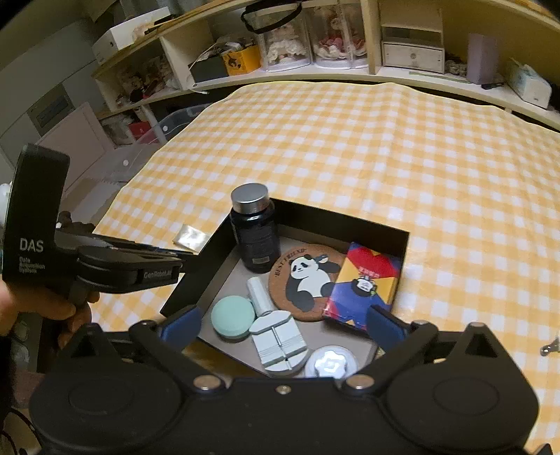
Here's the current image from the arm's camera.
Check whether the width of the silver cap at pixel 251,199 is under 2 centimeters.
No.

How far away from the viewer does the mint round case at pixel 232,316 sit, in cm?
27.7 centimeters.

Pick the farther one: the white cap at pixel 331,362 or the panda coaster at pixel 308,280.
The panda coaster.

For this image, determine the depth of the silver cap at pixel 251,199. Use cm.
26.3 centimeters.

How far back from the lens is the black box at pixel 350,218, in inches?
10.6 inches.

